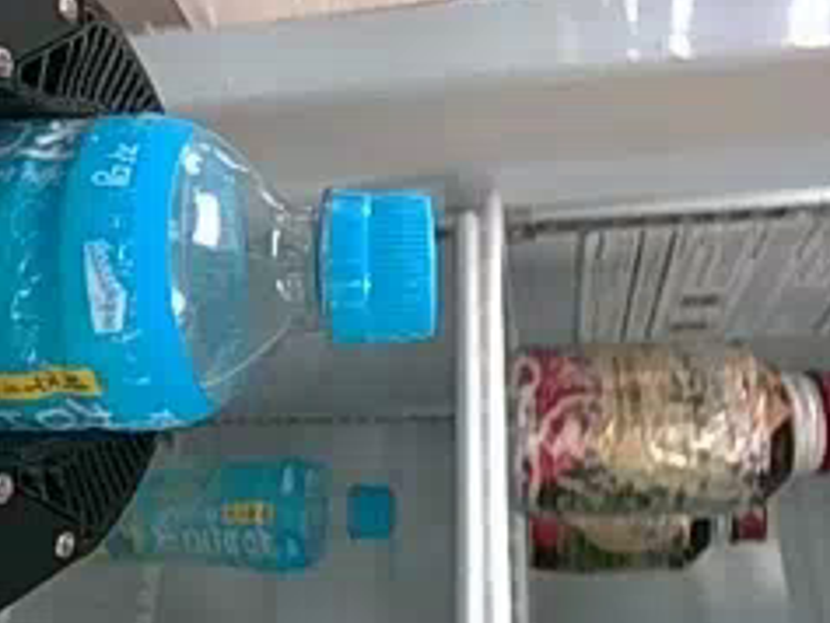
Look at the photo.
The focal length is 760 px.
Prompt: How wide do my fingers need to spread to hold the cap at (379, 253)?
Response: 0.9 in

